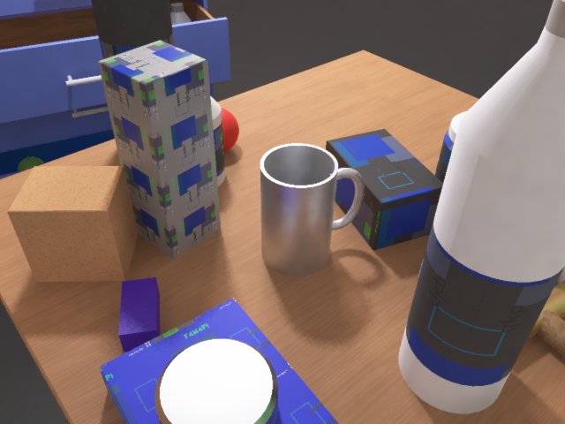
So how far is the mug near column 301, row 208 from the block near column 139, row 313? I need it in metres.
Approx. 0.173 m
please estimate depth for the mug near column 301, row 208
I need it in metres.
Approx. 0.476 m
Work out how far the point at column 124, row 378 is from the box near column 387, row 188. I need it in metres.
Approx. 0.310 m
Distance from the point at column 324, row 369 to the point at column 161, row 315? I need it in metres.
Approx. 0.161 m
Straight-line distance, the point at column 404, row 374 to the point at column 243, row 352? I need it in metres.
Approx. 0.150 m
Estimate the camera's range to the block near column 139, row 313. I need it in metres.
Approx. 0.463 m
